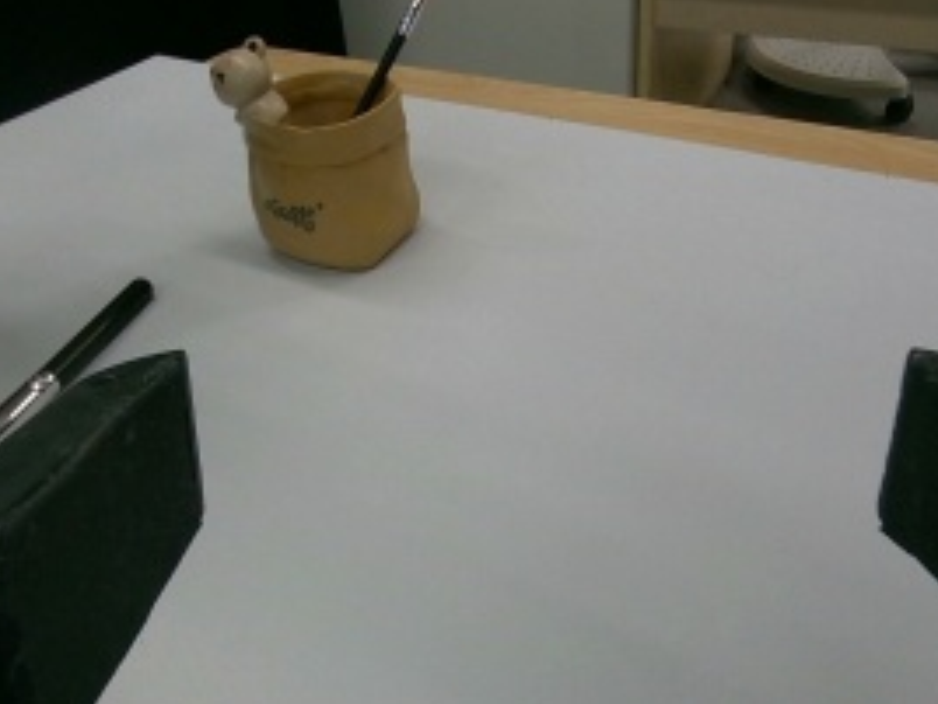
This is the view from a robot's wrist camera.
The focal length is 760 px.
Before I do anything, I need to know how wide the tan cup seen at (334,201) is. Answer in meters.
0.078
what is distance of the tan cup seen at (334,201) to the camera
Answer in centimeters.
35.3
